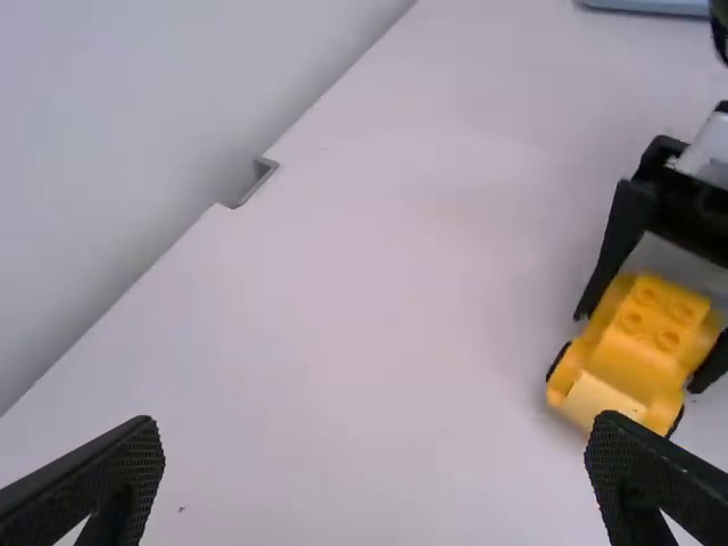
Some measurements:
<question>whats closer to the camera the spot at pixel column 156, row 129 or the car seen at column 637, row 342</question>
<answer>the car seen at column 637, row 342</answer>
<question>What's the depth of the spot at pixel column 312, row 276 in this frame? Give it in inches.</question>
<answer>approximately 13.8 inches</answer>
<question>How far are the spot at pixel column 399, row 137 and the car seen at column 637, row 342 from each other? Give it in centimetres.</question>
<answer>approximately 28.7 centimetres</answer>
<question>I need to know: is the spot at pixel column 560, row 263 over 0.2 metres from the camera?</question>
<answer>yes</answer>
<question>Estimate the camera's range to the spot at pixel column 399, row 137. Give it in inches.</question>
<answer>approximately 16.7 inches</answer>
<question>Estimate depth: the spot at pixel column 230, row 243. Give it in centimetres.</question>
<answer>approximately 39.2 centimetres</answer>
